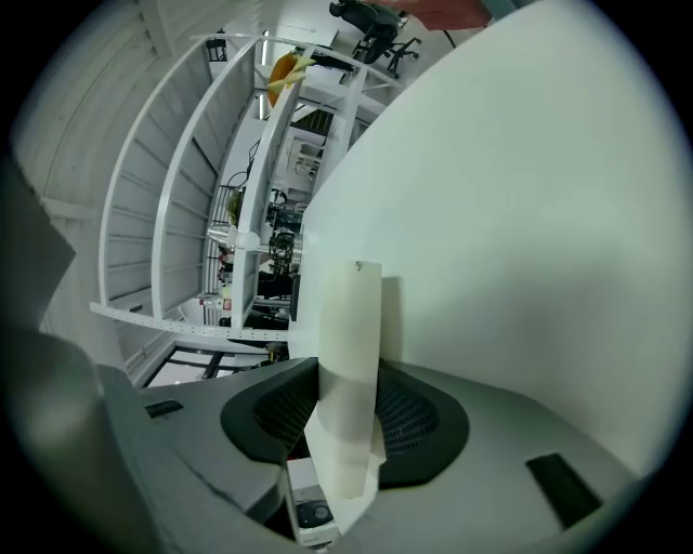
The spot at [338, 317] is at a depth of 8.7 cm.
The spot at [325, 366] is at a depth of 8.5 cm.
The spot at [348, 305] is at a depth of 8.6 cm.
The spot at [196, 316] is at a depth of 398.6 cm.
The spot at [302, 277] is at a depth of 45.7 cm.
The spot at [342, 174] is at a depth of 22.7 cm.
